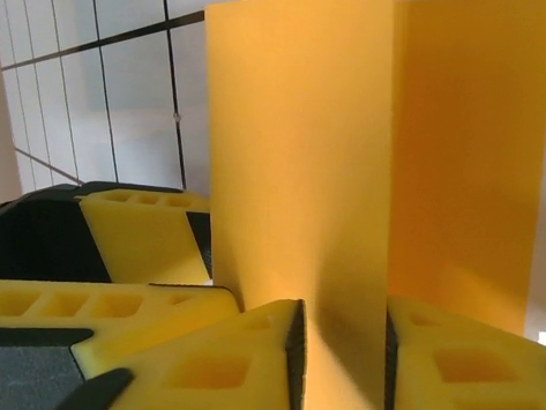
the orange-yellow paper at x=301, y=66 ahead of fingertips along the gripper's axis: 2.3 cm.
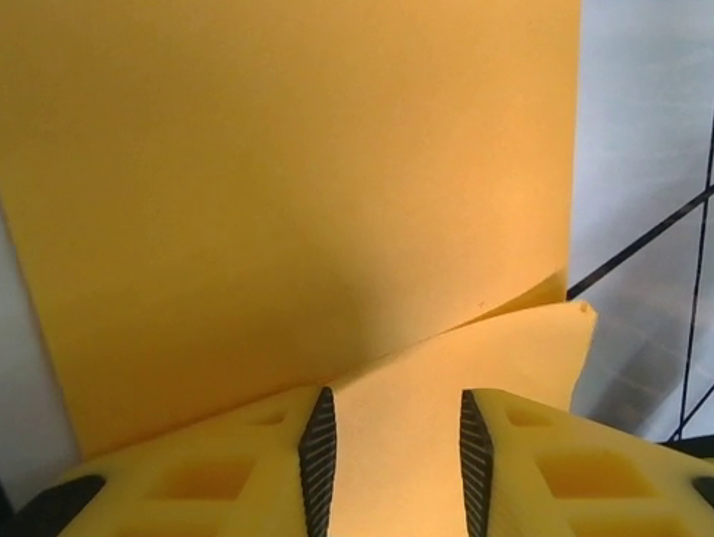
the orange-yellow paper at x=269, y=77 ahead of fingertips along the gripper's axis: 0.7 cm.
